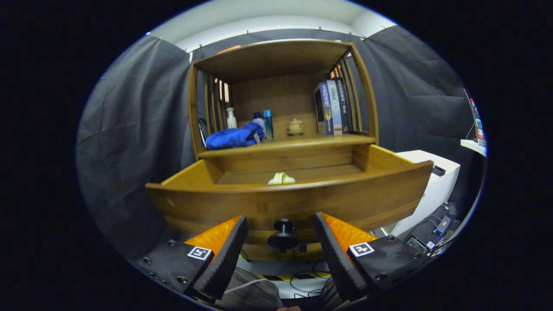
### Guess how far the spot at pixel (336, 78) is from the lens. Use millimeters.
Maybe 451 mm.

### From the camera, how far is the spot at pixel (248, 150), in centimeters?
I'd estimate 39.1 cm.

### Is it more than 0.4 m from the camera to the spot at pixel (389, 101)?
yes

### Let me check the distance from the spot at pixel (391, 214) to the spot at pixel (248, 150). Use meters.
Looks like 0.379 m.

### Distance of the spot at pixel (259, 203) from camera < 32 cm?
yes

